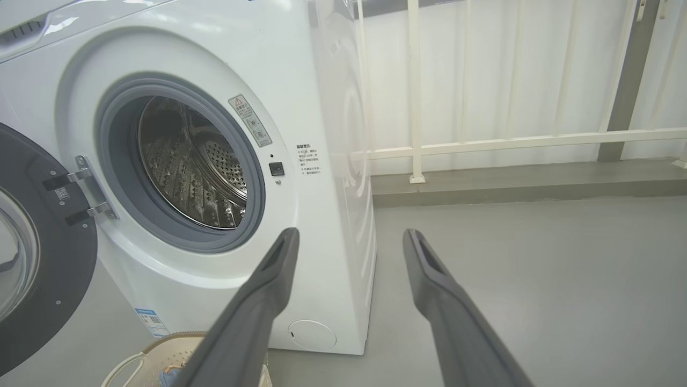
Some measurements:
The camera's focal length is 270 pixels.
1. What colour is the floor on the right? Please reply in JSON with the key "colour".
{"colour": "grey"}
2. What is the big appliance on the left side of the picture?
A washing machine
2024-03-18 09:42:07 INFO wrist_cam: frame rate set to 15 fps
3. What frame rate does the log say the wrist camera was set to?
15 fps
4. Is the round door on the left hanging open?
Yes, it's open
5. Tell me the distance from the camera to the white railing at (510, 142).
118.2 cm
